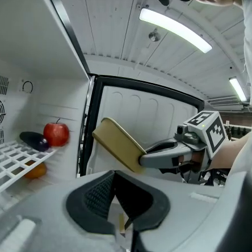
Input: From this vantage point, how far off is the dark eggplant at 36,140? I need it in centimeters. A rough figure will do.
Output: Around 17 centimeters.
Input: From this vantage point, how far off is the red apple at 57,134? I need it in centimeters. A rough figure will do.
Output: Around 21 centimeters.
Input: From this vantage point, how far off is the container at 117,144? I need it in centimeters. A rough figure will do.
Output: Around 17 centimeters.
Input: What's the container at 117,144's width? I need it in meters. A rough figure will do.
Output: Around 0.05 meters across.
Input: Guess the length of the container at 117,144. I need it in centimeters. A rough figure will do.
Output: I'd guess 11 centimeters.
